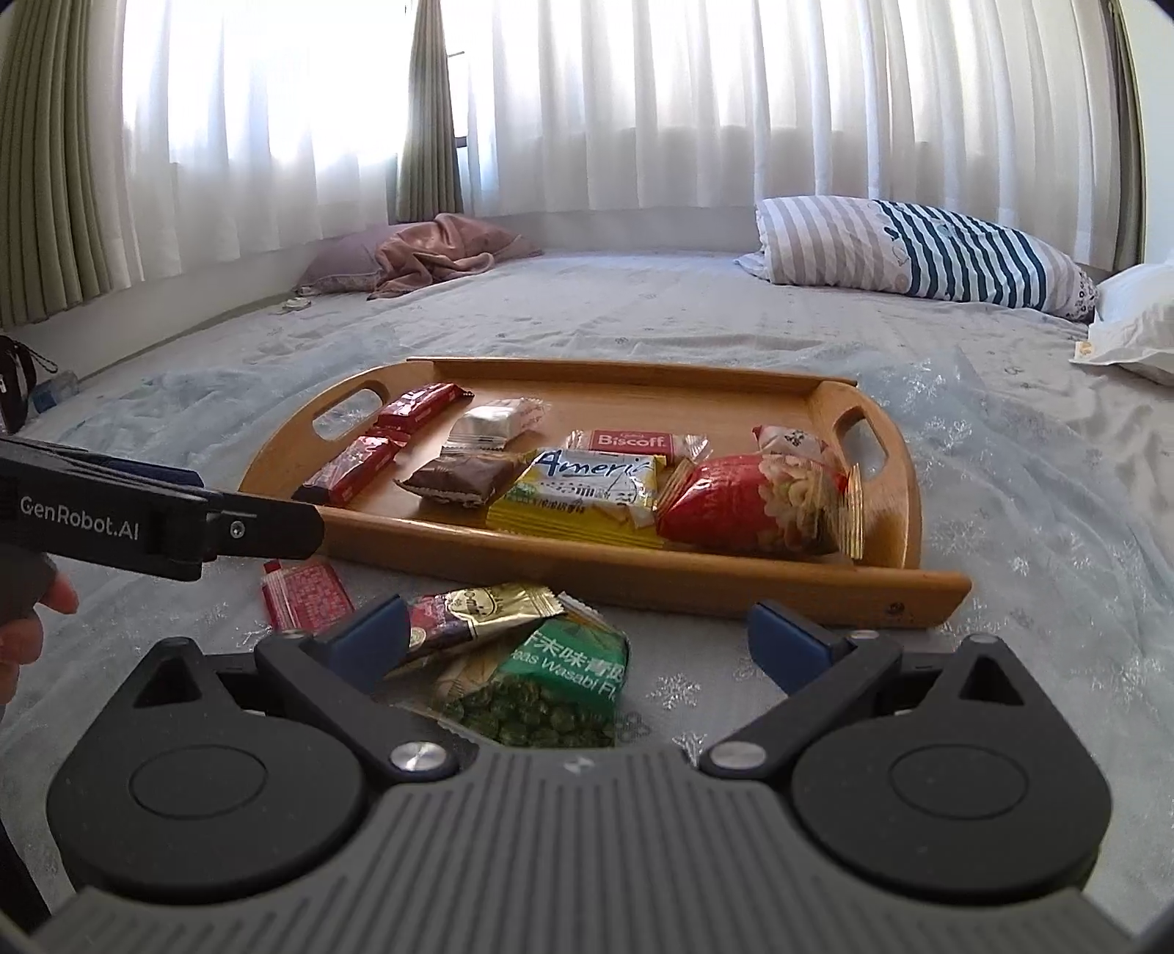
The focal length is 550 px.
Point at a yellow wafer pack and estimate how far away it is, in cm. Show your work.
Position in the image: (572, 494)
Edges: (510, 489), (654, 502)
Apparent span = sqrt((654 - 510)**2 + (502 - 489)**2) = 145 px
Actual span ~ 6.4 cm
Distance = focal length * actual span / apparent span = 550 * 6.4 / 145 = 24.3 cm
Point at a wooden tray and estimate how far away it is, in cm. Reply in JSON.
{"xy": [393, 528], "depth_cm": 22.6}
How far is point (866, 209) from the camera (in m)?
1.076
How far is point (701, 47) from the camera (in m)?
1.256
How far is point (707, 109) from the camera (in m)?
1.355
